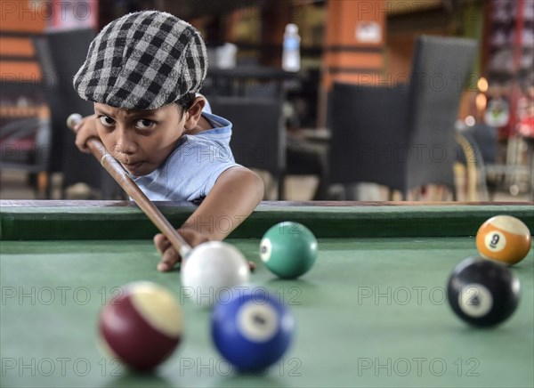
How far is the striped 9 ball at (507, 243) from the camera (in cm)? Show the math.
Opposite edges: (475, 240), (531, 240)
Actual size ~ 5.4 cm
Apparent size = 531 - 475 = 56 px
Focal length ~ 1380 px
Depth = focal length * actual size / apparent size = 1380 * 5.4 / 56 = 133.1 cm
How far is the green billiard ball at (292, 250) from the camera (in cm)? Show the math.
Opposite edges: (259, 250), (317, 250)
Actual size ~ 5.4 cm
Apparent size = 317 - 259 = 58 px
Depth = focal length * actual size / apparent size = 1380 * 5.4 / 58 = 128.5 cm
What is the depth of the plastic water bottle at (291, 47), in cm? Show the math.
Opposite edges: (291, 23), (290, 71)
Actual size ~ 36.4 cm
Apparent size = sqrt((291 - 290)**2 + (71 - 23)**2) = 48 px
Depth = focal length * actual size / apparent size = 1380 * 36.4 / 48 = 1046.5 cm
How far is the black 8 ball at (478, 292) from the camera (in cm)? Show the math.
Opposite edges: (445, 292), (520, 292)
Actual size ~ 5.9 cm
Apparent size = 520 - 445 = 75 px
Depth = focal length * actual size / apparent size = 1380 * 5.9 / 75 = 108.6 cm
